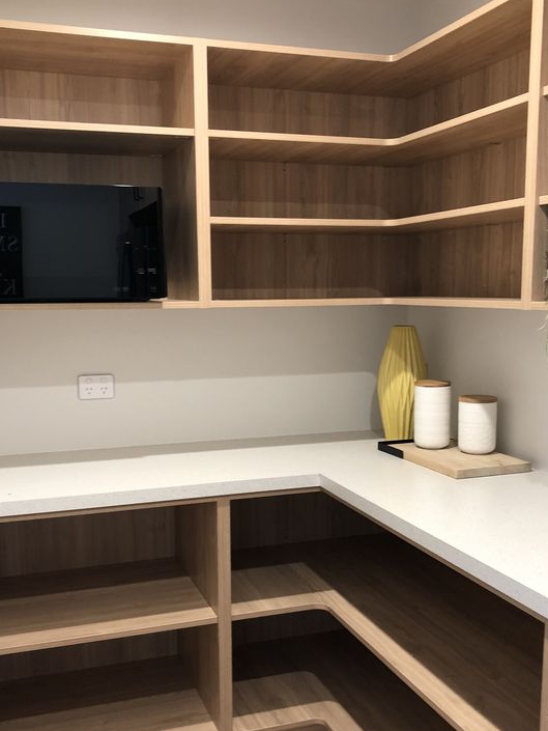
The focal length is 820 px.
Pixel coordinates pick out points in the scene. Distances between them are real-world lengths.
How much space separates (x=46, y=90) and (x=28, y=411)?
38.5 inches

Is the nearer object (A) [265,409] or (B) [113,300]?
(B) [113,300]

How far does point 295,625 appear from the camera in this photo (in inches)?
116

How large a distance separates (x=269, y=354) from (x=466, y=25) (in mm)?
1214

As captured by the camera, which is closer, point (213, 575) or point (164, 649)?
point (213, 575)

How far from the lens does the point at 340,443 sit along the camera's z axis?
2.77 metres

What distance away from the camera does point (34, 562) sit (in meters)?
2.65

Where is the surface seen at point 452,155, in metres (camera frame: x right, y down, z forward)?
(0.57, -0.67, 2.68)

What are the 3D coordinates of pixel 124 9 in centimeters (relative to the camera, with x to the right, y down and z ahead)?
(-46, -110, 263)

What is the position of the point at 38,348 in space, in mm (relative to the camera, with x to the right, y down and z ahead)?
(-750, -51, 2644)

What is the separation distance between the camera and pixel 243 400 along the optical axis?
288cm

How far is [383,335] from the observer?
10.0 ft

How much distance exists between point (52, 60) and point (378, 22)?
115cm

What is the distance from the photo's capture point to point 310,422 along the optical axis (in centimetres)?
296

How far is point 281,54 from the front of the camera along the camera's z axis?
2420mm

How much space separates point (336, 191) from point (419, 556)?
128cm

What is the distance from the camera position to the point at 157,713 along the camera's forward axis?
243 centimetres

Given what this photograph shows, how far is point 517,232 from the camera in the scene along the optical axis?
7.96 feet

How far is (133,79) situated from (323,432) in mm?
1335

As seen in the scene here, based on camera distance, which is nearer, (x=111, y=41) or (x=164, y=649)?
(x=111, y=41)

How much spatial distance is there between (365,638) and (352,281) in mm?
1278
